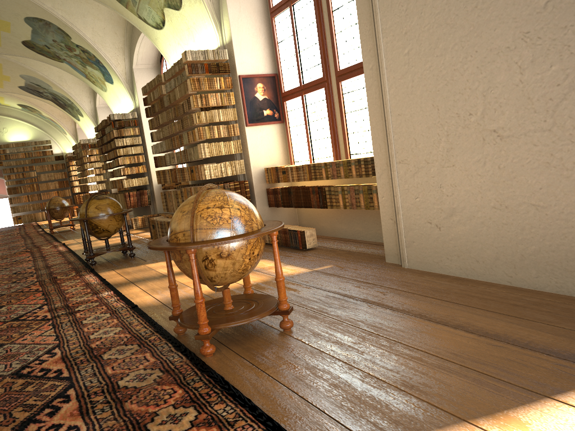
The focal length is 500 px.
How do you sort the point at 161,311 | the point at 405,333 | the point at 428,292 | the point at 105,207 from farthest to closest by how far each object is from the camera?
1. the point at 105,207
2. the point at 161,311
3. the point at 428,292
4. the point at 405,333

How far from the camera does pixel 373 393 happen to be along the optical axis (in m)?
3.21

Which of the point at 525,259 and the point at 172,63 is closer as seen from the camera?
the point at 525,259

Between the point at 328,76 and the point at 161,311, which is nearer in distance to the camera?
the point at 161,311

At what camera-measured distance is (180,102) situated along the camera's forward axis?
10.8 metres

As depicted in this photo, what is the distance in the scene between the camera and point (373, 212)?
8313 millimetres

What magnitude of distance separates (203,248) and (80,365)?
1.54 metres

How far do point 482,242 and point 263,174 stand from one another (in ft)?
18.5

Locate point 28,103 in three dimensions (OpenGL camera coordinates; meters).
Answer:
(-14.62, 6.88, -28.09)

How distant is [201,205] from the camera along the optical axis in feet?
14.3

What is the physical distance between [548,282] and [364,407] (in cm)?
260

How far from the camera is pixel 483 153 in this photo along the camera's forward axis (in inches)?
197

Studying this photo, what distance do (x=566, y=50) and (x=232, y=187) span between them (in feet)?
21.6

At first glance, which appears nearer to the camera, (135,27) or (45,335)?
(45,335)

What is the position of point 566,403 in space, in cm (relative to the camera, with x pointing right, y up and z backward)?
(157, -100, -279)

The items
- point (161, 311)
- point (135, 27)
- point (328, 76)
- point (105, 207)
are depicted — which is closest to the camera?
point (161, 311)

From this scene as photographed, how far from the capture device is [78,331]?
216 inches

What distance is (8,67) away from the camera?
2134cm

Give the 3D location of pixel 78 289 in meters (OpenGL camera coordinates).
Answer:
(-3.26, -1.00, -7.77)

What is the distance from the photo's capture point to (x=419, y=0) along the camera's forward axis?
5.36m

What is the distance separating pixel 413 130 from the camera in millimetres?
5794

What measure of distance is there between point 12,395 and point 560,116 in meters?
5.06

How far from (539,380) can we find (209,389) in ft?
7.15
